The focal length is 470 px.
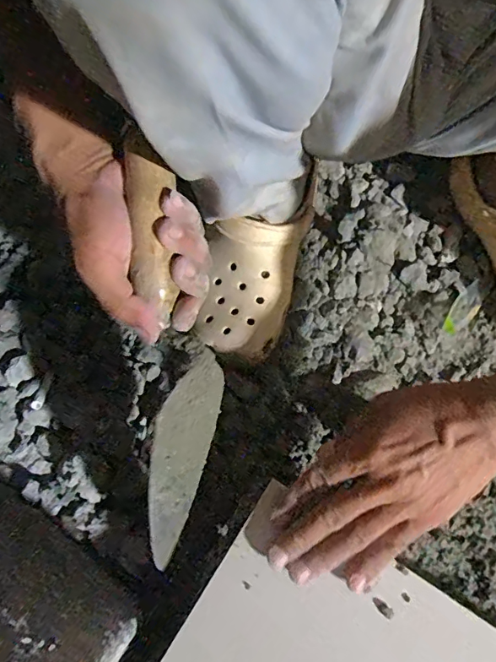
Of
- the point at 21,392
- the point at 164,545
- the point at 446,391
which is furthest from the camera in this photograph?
the point at 21,392

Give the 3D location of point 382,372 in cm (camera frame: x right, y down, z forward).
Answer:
(13.1, 4.1, 46.0)

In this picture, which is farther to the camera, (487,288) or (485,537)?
(487,288)

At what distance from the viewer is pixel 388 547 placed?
0.322 m

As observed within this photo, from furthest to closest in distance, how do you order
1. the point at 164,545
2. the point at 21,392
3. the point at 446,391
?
the point at 21,392, the point at 164,545, the point at 446,391

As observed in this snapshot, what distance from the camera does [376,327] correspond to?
0.480 metres

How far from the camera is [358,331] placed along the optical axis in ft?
1.569

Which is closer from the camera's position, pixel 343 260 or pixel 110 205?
pixel 110 205

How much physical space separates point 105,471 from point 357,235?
34.1 centimetres

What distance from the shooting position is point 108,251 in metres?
0.318

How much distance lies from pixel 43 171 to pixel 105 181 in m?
0.039

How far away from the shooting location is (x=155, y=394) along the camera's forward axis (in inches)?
18.31

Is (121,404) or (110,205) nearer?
(110,205)

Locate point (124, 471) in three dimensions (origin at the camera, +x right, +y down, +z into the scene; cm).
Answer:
(-11.4, 12.9, 43.6)

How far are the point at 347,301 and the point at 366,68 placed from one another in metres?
0.262

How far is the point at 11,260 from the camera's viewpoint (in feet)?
1.653

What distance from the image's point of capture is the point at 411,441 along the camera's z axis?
0.306 metres

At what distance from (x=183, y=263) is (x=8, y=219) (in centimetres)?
30.5

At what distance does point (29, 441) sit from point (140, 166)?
28.7 centimetres

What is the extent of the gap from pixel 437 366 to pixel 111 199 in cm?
33.8

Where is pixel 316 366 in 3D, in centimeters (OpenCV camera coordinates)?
(6.8, 3.6, 47.0)

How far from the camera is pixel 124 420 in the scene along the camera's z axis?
455 millimetres

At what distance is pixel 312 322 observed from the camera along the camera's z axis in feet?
1.587
